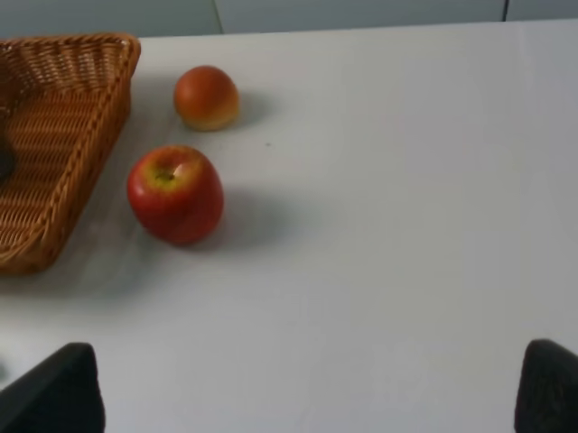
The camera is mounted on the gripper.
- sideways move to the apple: 9.2 cm left.
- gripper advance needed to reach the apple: 31.2 cm.
